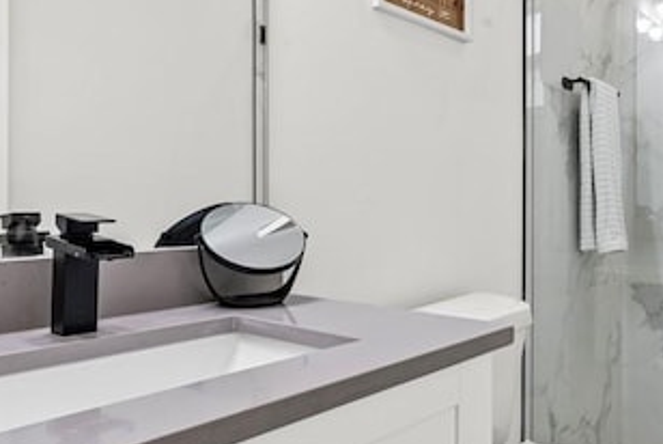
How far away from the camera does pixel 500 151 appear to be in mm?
2013

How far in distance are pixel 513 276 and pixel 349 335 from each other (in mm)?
1316

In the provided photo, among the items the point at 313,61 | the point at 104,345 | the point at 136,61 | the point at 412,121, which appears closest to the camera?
the point at 104,345

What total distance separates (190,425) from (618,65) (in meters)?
2.06

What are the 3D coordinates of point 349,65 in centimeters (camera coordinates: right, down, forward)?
(4, -33, 144)

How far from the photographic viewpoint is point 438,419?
0.85m

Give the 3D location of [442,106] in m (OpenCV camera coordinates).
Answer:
(0.29, -0.30, 1.74)

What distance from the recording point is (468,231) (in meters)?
1.87

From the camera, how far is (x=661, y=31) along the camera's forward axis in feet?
6.93

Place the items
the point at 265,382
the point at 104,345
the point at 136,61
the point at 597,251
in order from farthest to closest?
the point at 597,251 → the point at 136,61 → the point at 104,345 → the point at 265,382

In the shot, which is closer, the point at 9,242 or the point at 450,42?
the point at 9,242

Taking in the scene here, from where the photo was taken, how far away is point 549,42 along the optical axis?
2.15 metres

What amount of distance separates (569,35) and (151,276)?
5.42ft

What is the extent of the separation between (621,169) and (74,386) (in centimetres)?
186

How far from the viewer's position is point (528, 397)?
7.30ft

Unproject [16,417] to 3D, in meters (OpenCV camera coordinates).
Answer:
(-0.33, 0.20, 0.83)

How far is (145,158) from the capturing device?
1123 mm

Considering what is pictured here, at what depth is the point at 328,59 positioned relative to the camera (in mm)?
1396

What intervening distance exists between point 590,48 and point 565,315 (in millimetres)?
910

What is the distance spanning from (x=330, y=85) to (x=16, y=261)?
67 cm

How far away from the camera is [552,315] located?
2.23 m

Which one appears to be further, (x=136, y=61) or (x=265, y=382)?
(x=136, y=61)

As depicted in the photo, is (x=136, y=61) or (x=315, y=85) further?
(x=315, y=85)
